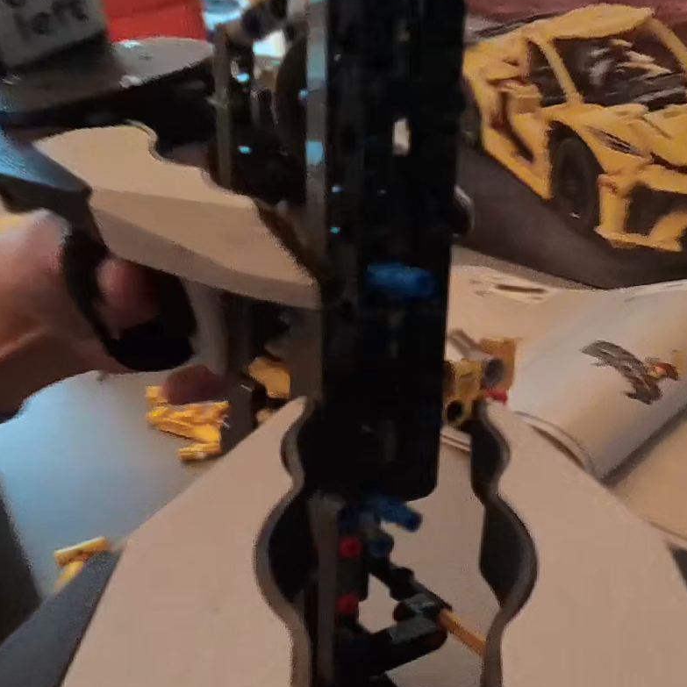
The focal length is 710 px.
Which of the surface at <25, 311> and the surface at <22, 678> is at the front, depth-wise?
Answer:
The surface at <22, 678> sits closer.
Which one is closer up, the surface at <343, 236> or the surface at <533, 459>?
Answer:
That's the surface at <533, 459>.
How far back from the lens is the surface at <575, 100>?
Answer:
52.5cm or so.
